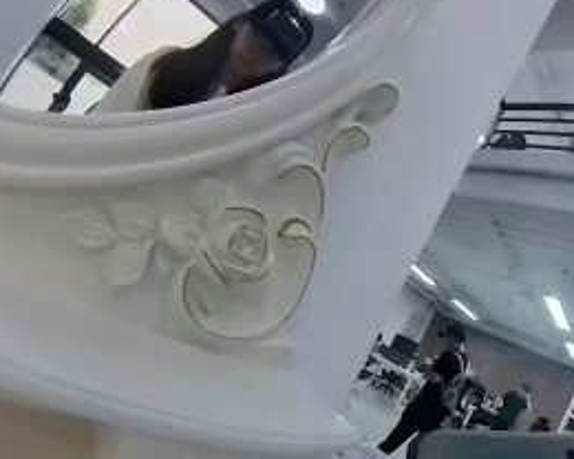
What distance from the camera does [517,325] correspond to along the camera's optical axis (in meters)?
3.88

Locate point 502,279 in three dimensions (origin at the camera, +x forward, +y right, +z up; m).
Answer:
(3.700, 2.764, -0.554)

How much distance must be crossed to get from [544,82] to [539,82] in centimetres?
6.0

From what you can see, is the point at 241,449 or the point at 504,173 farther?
the point at 504,173

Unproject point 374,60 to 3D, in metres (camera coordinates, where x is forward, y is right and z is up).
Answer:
(0.340, 0.079, 0.179)

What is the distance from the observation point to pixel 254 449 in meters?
0.18

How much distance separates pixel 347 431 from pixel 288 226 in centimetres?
19.8

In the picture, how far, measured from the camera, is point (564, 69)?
11.052 feet

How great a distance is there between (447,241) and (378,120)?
13.353 feet

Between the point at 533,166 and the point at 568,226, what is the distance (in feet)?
2.04

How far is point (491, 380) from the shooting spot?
4.13 metres

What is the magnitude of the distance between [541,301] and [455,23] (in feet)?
14.48

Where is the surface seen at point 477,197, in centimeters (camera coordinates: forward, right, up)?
(278.1, 171.0, 37.4)

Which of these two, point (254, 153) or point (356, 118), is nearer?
point (254, 153)

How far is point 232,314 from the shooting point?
0.32m

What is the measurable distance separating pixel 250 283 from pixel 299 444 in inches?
6.21

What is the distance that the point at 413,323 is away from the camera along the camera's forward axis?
4.36 m

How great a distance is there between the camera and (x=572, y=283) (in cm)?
290.2

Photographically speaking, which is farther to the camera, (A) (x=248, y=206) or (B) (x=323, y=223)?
(B) (x=323, y=223)

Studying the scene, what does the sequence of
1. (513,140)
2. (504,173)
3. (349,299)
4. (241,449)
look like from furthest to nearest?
(513,140) > (504,173) > (349,299) > (241,449)

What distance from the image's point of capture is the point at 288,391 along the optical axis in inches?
11.87

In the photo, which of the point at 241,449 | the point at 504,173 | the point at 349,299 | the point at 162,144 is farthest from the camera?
the point at 504,173

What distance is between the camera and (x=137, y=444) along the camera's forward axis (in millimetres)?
179
